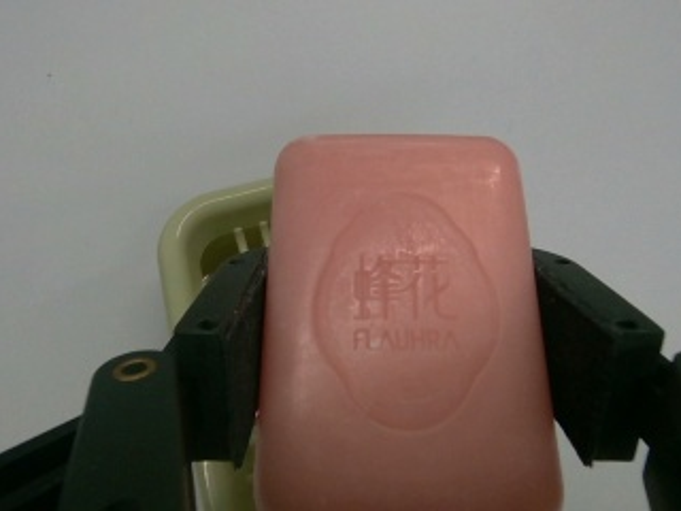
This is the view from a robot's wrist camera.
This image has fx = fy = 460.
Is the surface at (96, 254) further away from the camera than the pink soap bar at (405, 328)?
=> Yep.
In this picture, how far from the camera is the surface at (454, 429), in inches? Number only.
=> 2.6
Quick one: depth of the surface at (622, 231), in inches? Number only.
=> 7.3
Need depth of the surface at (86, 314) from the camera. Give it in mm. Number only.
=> 162
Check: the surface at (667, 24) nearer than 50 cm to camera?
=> Yep.
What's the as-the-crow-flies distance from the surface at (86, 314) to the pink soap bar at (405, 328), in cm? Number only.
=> 13.5
